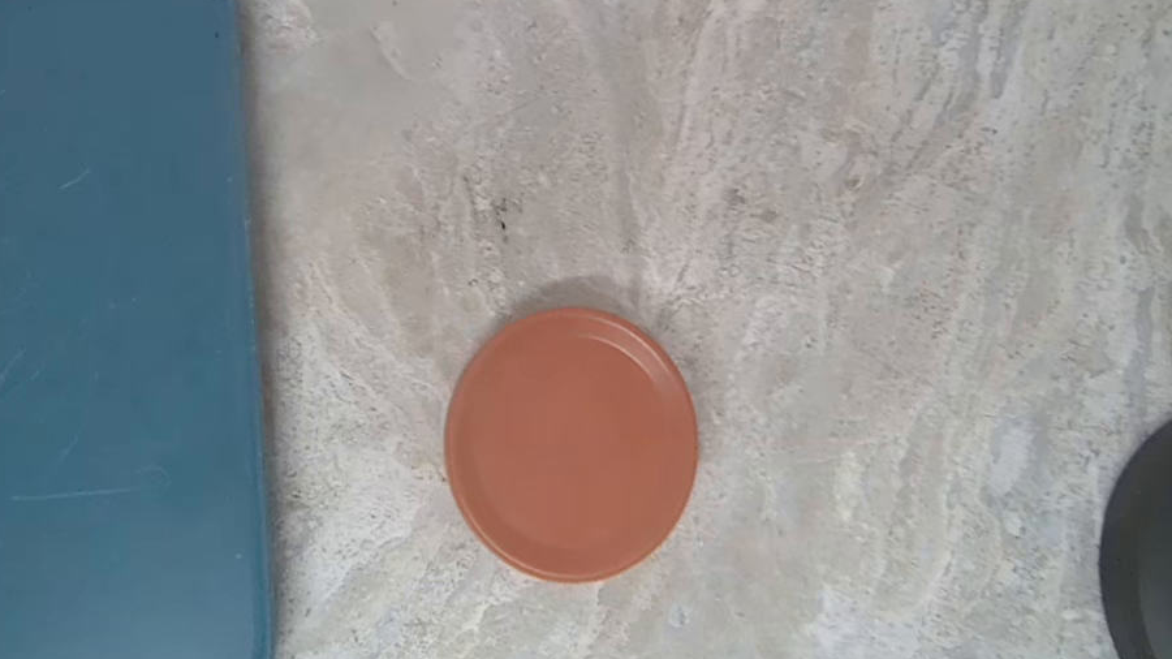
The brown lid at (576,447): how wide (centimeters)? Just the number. 8.1
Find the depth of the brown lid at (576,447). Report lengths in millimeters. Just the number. 283
